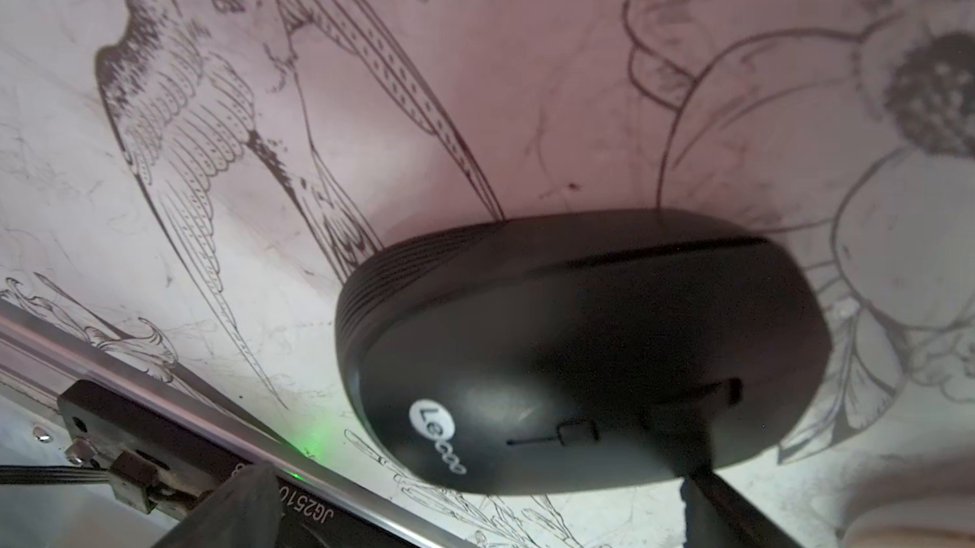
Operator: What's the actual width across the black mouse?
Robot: 5.3 cm
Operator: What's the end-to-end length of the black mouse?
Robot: 9.1 cm
